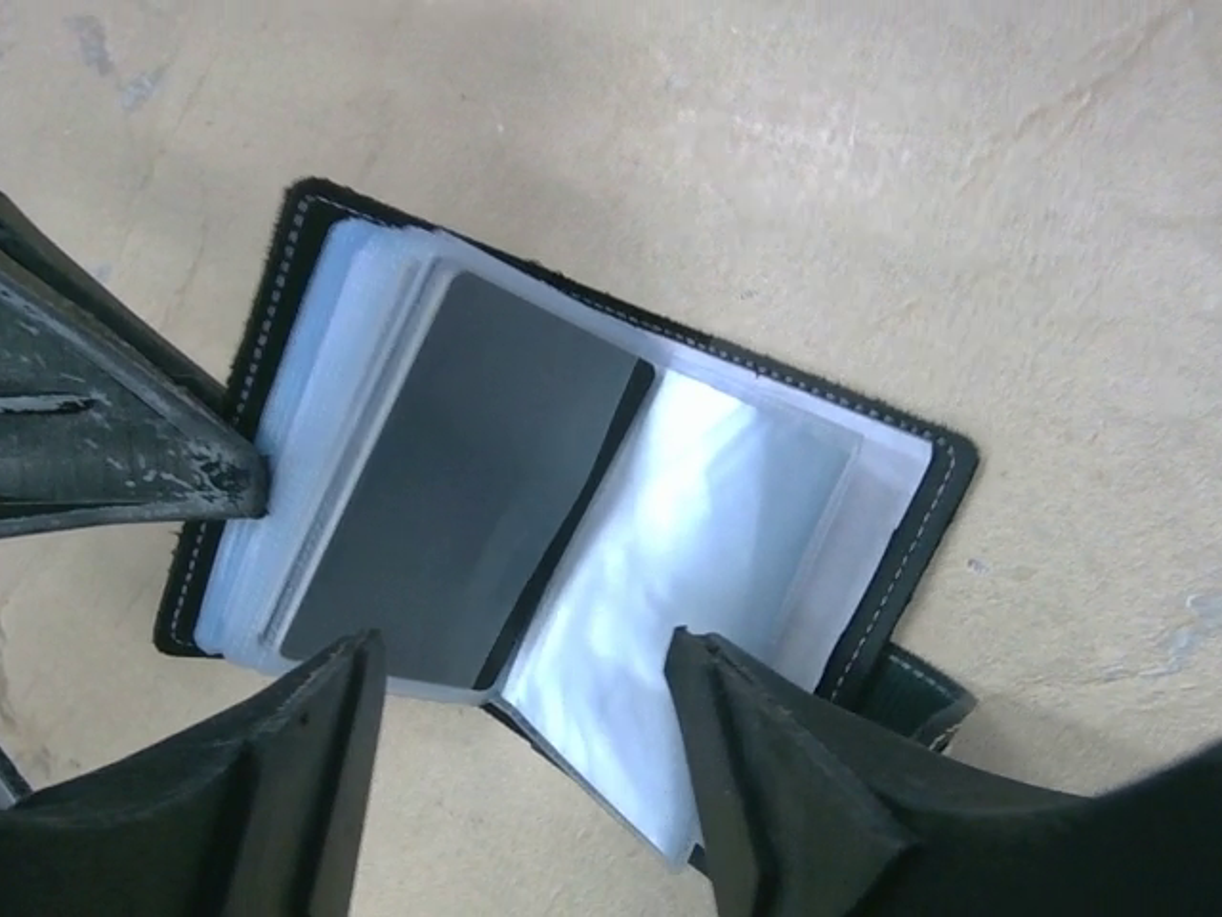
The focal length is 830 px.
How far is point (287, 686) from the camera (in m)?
0.116
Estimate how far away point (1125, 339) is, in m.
0.145
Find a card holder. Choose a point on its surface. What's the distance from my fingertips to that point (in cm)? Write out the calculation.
Where the fingertips would meet: pixel (528, 672), depth ≈ 14.6 cm
Card holder: pixel (867, 472), depth ≈ 16.5 cm
Forward = object depth − fingertip depth = 16.5 − 14.6 = 1.9 cm
Right of the fingertips ≈ 6.7 cm
Down from the fingertips ≈ -3.5 cm
Total distance = √(forward² + right² + down²) = √(1.9² + 6.7² + (-3.5)²) = 7.8 cm
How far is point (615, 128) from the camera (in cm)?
19.9
